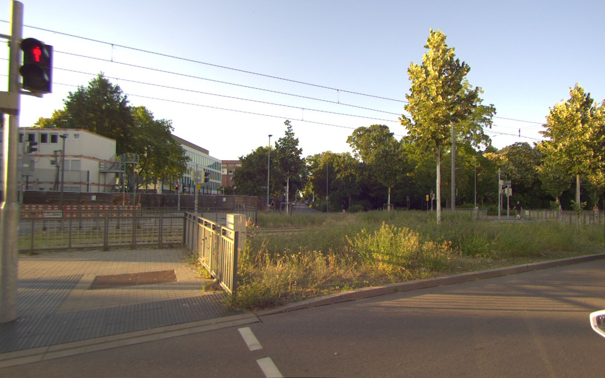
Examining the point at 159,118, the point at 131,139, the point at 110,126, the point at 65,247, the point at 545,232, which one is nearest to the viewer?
the point at 65,247

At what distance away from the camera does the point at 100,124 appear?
4346cm

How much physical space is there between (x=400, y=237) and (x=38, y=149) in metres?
41.2

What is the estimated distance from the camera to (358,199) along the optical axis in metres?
54.7

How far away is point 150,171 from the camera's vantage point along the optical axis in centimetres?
6527

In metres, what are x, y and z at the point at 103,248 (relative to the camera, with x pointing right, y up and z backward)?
(-4.98, -1.36, -7.66)

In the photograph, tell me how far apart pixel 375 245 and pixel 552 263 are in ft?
13.8

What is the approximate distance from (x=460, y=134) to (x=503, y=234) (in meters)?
48.1

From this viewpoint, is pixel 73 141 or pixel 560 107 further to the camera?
pixel 73 141

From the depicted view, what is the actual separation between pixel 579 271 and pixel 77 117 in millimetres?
51542

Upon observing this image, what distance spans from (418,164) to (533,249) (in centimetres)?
4847

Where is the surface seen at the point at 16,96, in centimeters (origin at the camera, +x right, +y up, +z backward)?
(-322, 101, -346)

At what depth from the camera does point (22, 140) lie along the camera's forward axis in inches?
1331

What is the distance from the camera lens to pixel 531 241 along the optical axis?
8.22 meters

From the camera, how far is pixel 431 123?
9575 mm

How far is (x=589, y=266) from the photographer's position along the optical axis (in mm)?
6821

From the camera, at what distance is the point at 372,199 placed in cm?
5952

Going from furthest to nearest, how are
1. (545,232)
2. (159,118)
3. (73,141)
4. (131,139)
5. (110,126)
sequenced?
(159,118) > (131,139) > (110,126) > (73,141) > (545,232)

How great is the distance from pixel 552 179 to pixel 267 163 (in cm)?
3538

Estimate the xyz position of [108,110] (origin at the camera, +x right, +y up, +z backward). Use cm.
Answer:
(-2783, 1107, -4406)

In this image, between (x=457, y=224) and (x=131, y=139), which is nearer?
(x=457, y=224)

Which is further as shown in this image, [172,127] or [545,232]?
[172,127]

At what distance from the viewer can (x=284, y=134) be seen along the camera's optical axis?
67.8 ft
